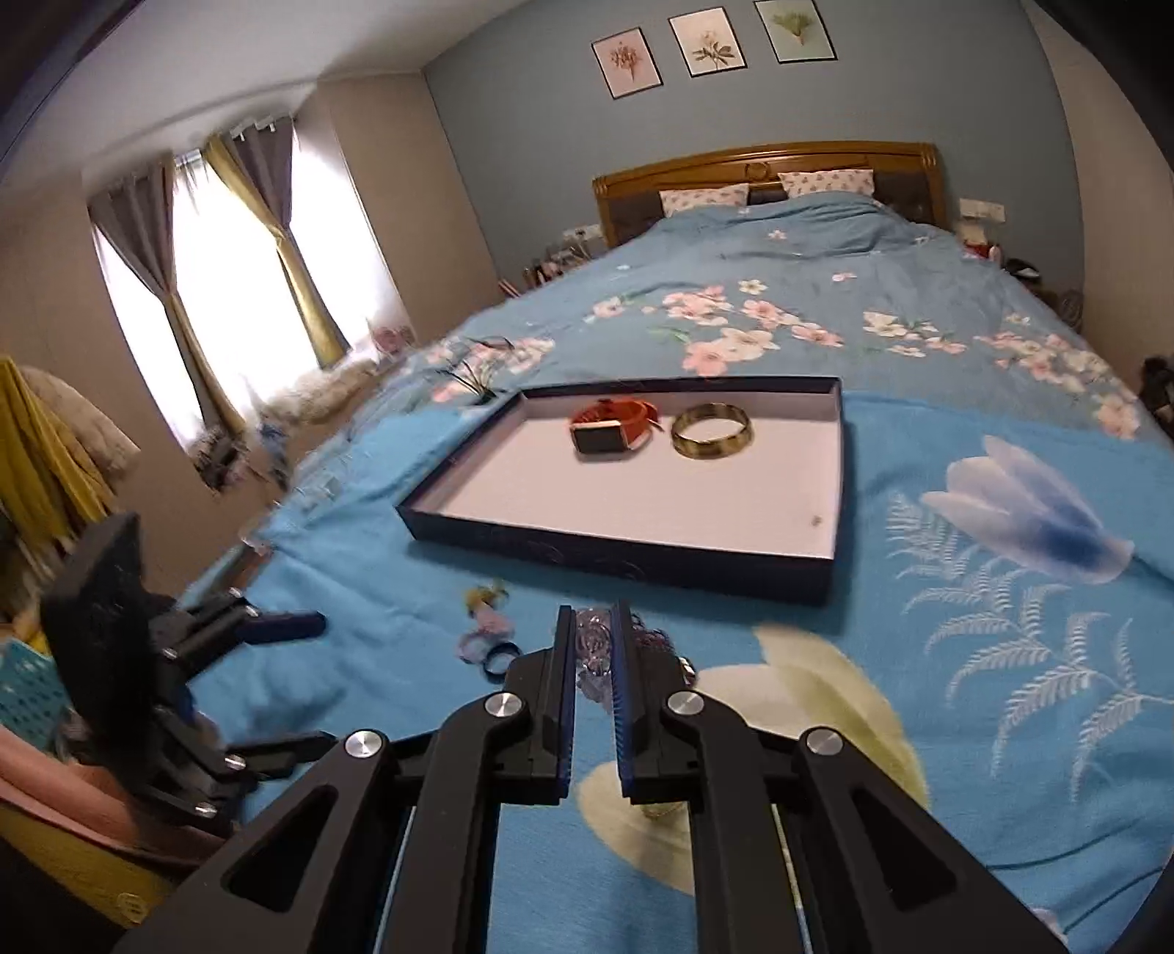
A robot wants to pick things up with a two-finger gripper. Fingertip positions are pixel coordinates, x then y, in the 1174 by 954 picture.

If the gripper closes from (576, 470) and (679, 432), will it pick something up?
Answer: No

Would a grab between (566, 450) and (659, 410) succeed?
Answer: Yes

